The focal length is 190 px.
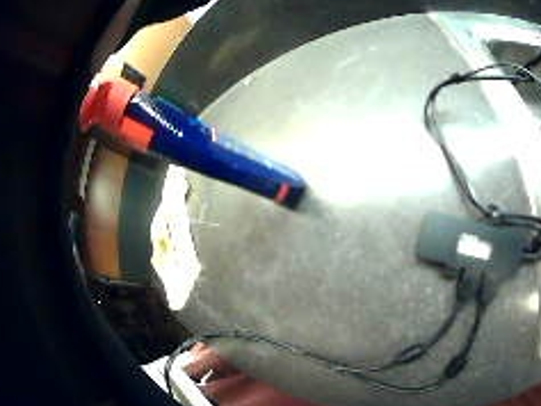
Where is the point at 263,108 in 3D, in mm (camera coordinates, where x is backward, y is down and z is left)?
(-313, -164, 23)

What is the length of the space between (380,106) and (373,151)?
63mm

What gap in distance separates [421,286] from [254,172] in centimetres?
17.8

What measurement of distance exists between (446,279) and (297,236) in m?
0.160

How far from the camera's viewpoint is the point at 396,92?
0.159 m

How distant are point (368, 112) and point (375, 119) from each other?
0.015 m

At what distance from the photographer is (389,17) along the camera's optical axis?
18.0cm

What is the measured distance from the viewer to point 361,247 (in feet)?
0.531

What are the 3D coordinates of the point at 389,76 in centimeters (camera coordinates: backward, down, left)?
(-16.8, -16.7, -13.8)

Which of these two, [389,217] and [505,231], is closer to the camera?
[505,231]

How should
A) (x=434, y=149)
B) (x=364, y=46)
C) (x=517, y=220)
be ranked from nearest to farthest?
(x=517, y=220), (x=434, y=149), (x=364, y=46)

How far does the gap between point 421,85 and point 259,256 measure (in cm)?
30.1

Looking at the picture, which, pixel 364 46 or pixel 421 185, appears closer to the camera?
pixel 421 185

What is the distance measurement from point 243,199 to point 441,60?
13.89 inches

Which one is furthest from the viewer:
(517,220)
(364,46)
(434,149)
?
(364,46)

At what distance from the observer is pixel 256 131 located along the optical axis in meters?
0.304

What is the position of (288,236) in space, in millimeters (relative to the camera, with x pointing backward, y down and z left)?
(-220, 38, -20)

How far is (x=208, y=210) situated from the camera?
0.357 meters

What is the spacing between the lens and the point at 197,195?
406 millimetres

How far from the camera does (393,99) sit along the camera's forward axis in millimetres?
160

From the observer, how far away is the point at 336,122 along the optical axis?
0.205 m

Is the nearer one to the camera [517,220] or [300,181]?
[517,220]

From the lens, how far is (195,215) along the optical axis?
1.301 ft
